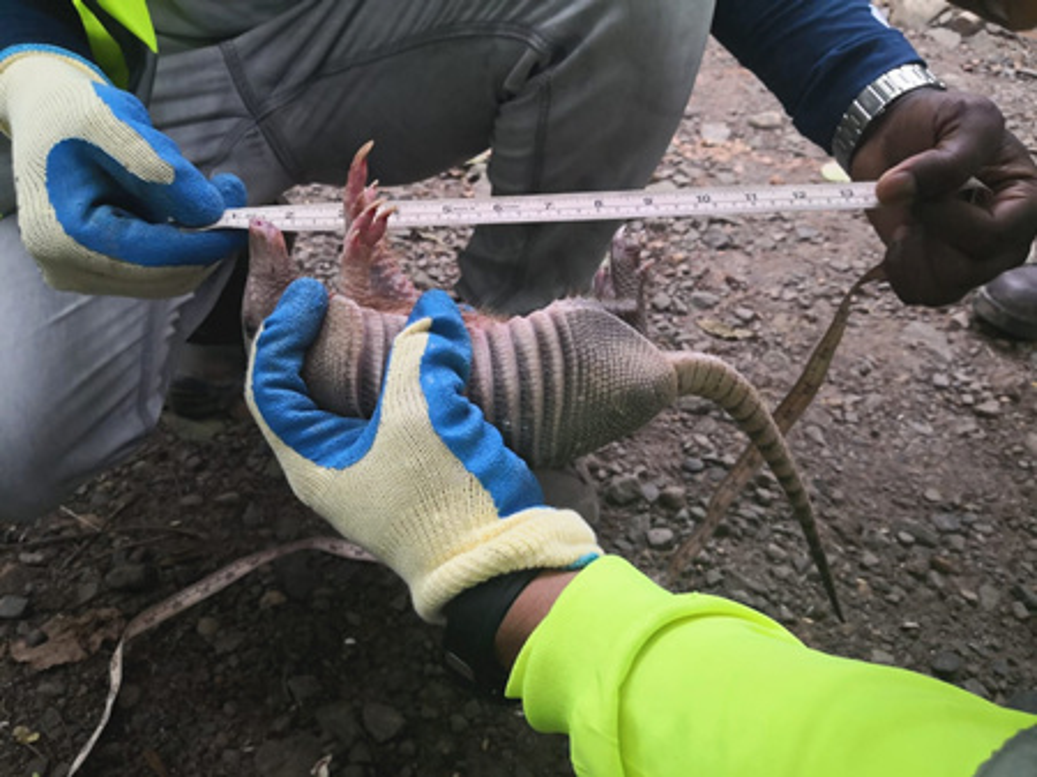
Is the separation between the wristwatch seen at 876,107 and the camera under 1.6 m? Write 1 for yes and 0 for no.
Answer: 1
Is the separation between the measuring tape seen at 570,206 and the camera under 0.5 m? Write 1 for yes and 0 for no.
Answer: 0
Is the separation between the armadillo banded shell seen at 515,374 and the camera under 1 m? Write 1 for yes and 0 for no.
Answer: 1
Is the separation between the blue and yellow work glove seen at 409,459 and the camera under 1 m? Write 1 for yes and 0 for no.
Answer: 1
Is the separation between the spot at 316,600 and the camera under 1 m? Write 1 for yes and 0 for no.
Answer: 1
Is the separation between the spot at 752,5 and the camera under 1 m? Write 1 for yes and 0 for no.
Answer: 1
